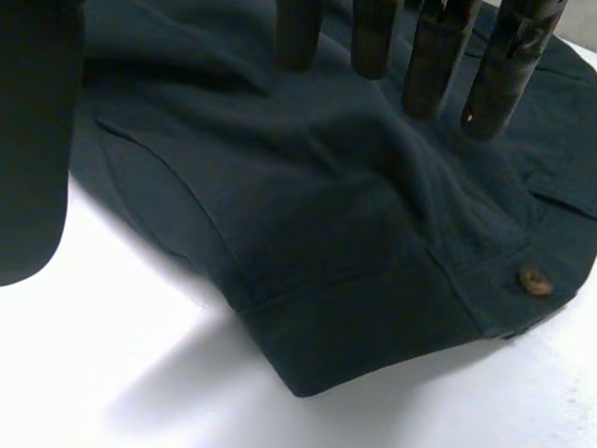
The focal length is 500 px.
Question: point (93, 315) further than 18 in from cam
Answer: No

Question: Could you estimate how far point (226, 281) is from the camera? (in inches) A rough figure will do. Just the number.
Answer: 8

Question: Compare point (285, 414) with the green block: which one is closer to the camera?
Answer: Can't see any green block

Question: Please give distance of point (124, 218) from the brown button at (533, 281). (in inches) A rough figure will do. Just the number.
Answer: 8

